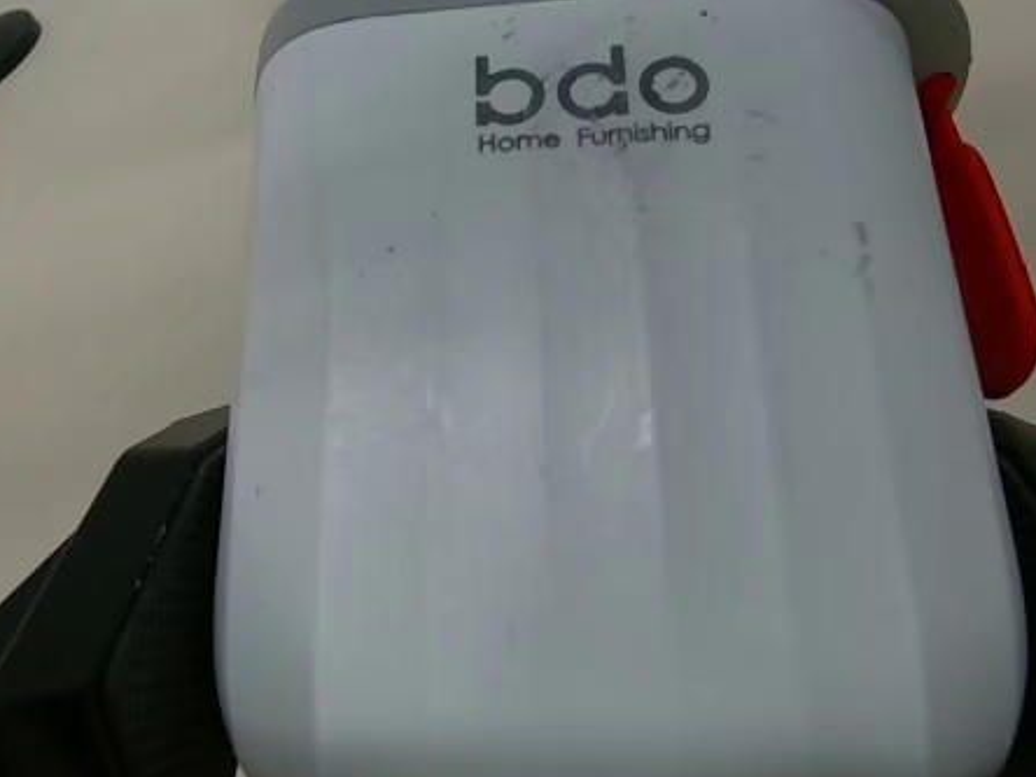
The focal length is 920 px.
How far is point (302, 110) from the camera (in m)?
0.083
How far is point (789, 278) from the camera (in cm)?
6.9
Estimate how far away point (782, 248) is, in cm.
7.0
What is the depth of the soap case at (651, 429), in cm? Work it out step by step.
True span ≈ 5.8 cm
Endpoints: (226, 462), (982, 404)
Apparent span = √((982 - 226)² + (462 - 404)²) = 758 px
Distance = focal length · true span / apparent span = 920 · 5.8 / 758 = 7.0 cm
